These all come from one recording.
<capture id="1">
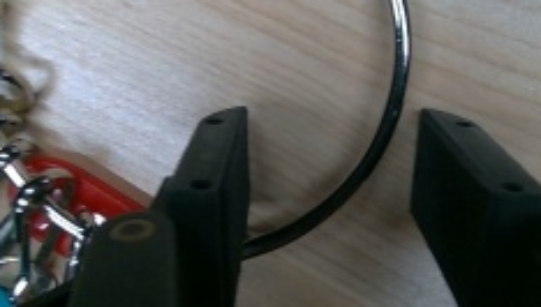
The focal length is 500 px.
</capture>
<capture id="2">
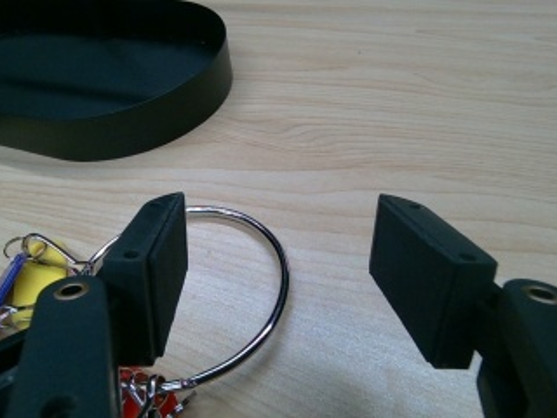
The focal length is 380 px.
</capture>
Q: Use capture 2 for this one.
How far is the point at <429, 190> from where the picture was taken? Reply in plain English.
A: Estimated at 183 mm.
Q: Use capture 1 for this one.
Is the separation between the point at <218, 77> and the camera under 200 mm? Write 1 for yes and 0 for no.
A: 1
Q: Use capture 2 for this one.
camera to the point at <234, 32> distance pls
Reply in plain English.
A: Approximately 311 mm.
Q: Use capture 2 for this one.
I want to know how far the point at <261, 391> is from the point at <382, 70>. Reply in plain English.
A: Around 214 mm, point to point.
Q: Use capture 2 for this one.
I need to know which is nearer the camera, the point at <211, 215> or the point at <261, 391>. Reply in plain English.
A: That's the point at <261, 391>.
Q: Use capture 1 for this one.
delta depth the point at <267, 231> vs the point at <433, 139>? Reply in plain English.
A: That's about 32 mm.
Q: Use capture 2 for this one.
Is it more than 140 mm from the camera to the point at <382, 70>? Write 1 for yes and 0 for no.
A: 1
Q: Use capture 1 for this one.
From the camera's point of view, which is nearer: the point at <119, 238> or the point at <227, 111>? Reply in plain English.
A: The point at <119, 238>, it seems.
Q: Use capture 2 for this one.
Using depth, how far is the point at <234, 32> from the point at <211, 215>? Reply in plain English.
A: It's about 199 mm.
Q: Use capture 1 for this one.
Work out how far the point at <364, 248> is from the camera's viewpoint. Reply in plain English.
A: Roughly 115 mm from the viewpoint.
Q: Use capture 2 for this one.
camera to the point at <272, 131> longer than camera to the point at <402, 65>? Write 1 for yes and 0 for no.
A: 0
